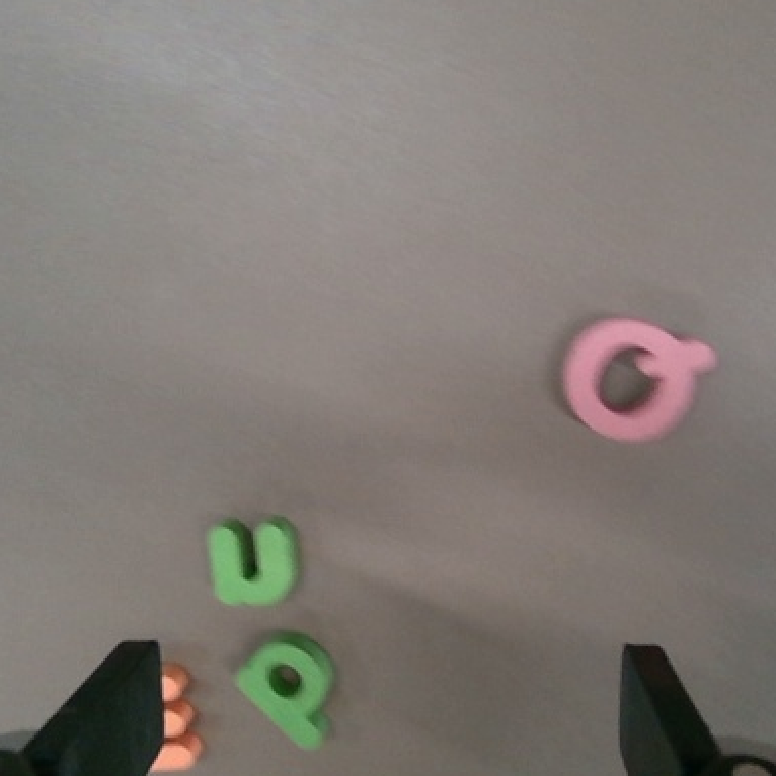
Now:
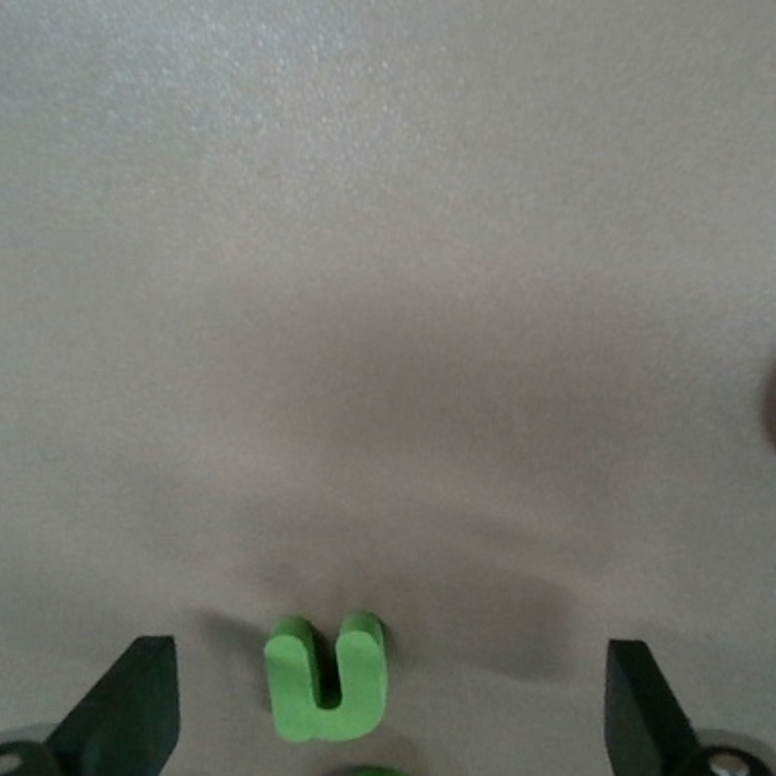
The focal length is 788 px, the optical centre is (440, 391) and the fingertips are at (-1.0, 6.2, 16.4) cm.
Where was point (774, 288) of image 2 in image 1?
[552, 293]
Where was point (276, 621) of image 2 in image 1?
[217, 520]
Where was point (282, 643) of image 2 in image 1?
[218, 532]
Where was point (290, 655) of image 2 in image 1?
[224, 541]
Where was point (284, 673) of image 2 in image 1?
[220, 554]
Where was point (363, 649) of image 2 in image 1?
[277, 540]
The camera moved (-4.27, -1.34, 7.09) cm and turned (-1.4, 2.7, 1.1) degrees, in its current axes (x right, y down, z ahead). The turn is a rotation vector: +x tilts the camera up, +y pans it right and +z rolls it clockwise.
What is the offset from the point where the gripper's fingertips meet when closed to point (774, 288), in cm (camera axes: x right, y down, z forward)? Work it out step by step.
Match in image 1: (552, 293)
Lens distortion: small
Corrected for the turn = (552, 293) rotated by (1.4, -2.7, -1.1) degrees = (513, 272)
Disparity in x = 513 - 774 = -261 px
Pixels from centre = 513 - 440 = 73 px
Depth = (focal length · move right - pixels from centre · move ahead) / disparity = (788 · (-4.27) - 73 · 7.09) / (-261) = (-3364.76 - 517.57) / (-261) = -3882.33 / (-261) = 14.9 cm
Right of the camera = (x - centre x) · depth / focal length = (774 - 440) · 14.9 / 788 = 6.3 cm
Down from the camera = (y - centre y) · depth / focal length = (288 - 391) · 14.9 / 788 = -1.9 cm
Offset = (right, down, depth) - fingertips = (6.3, -1.9, 14.9) - (-1.0, 6.2, 16.4) = (7.3, -8.1, -1.5) cm
If I closed now, would that point be between the fingertips? no
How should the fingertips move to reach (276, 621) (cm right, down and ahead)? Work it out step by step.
Match in image 1: (217, 520)
Lens distortion: small
Corrected for the turn = (217, 520) rotated by (1.4, -2.7, -1.1) degrees = (180, 507)
Disparity in y = 507 - 621 = -114 px
Pixels from centre = 507 - 391 = 116 px
Depth = (focal length · move down - pixels from centre · move ahead) / disparity = (788 · (-1.34) - 116 · 7.09) / (-114) = (-1055.92 - 822.44) / (-114) = -1878.36 / (-114) = 16.5 cm
Right of the camera = (x - centre x) · depth / focal length = (276 - 440) · 16.5 / 788 = -3.4 cm
Down from the camera = (y - centre y) · depth / focal length = (621 - 391) · 16.5 / 788 = 4.8 cm
Offset = (right, down, depth) - fingertips = (-3.4, 4.8, 16.5) - (-1.0, 6.2, 16.4) = (-2.4, -1.4, 0.1) cm
If I closed now, would that point be between the fingertips? maybe
